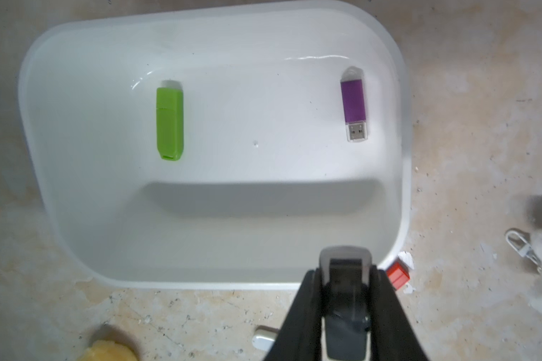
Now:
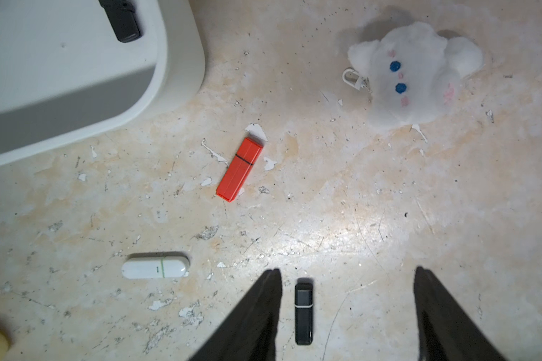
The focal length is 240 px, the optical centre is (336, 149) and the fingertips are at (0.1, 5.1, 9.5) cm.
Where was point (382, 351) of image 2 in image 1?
out of view
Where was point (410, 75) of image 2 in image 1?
out of view
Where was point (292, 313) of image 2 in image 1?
out of view
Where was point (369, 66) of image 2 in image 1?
out of view
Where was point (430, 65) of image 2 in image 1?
out of view
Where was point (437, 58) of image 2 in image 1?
out of view
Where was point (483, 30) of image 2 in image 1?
out of view
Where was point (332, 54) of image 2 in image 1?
[502, 212]
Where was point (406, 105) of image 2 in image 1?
out of view
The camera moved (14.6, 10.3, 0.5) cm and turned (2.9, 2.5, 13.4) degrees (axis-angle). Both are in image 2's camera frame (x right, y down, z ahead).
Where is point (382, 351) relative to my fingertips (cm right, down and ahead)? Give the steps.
In image 1: out of view, so can't triangulate
Depth ≈ 24.1 cm
Right of the camera ≈ 4.5 cm
Down from the camera ≈ 19.1 cm
From the fingertips = (right, down, depth) − fingertips = (4.5, 19.1, 24.1) − (0.1, 5.1, 9.5) = (4.4, 14.0, 14.6) cm
Between the fingers? no
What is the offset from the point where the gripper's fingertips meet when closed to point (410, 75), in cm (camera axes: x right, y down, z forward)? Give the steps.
In image 1: out of view, so can't triangulate
Depth ≈ 16.6 cm
Right of the camera ≈ 5.1 cm
Down from the camera ≈ -4.7 cm
From the fingertips = (right, down, depth) − fingertips = (5.1, -4.7, 16.6) − (0.1, 5.1, 9.5) = (5.0, -9.8, 7.1) cm
Between the fingers? no
